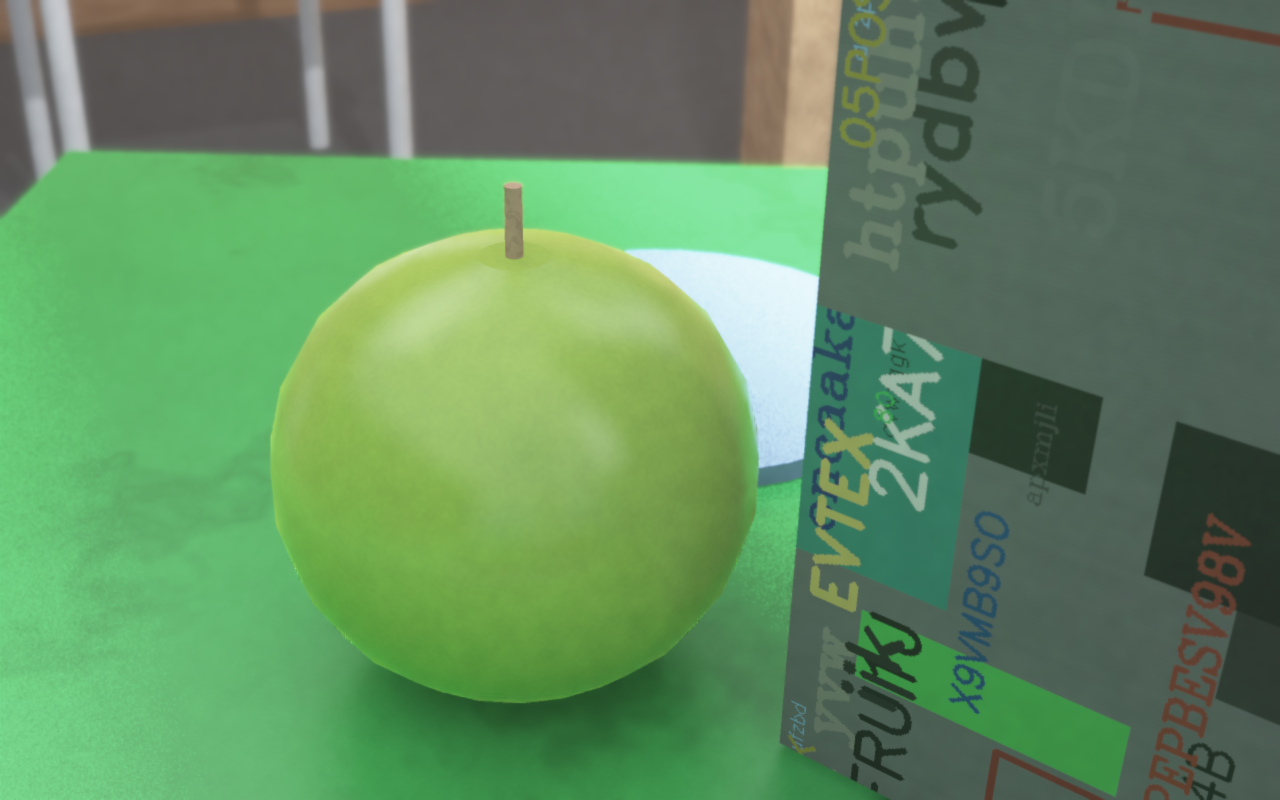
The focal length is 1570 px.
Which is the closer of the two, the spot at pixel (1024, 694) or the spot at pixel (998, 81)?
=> the spot at pixel (998, 81)
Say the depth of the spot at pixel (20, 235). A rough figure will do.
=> 383 millimeters
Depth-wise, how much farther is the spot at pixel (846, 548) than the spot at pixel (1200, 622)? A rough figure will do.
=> 28 millimeters
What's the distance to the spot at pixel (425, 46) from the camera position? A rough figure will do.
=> 2766 millimeters
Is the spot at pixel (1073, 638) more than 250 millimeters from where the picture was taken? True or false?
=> false
